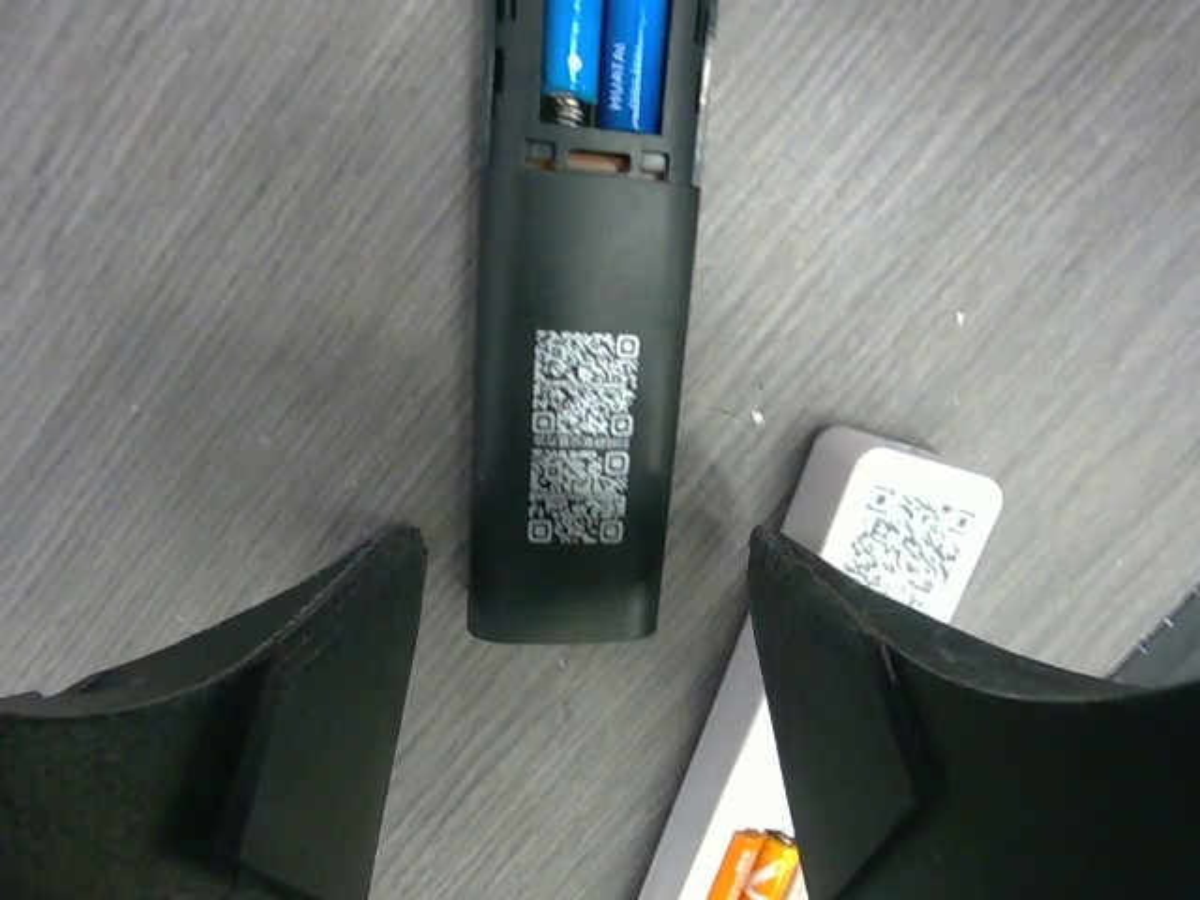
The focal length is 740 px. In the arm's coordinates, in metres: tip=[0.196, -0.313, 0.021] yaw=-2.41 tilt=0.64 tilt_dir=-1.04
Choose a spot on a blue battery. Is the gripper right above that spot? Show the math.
Blue battery: pixel (647, 74)
Where the gripper would land: (585, 544)
Gap right in the image ≈ 0.010 m
Gap up in the image ≈ 0.085 m
Image right, in the arm's axes = (cos(yaw), sin(yaw)) = (cos(-2.41), sin(-2.41)) = (-0.744, -0.668)
Image up, in the arm's axes = (-sin(yaw), cos(yaw)) = (0.668, -0.744)
Move = gap right × image right + gap up × image up = 0.010 × (-0.744, -0.668) + 0.085 × (0.668, -0.744) = (0.049, -0.070) m
Target = tip + move = (0.196, -0.313) + (0.049, -0.070) = (0.245, -0.383) m
Length of the move = √(0.049² + (-0.070)²) = 0.085 m
Lined up (within 0.02 m)? 0.085 ≥ 0.02, so no
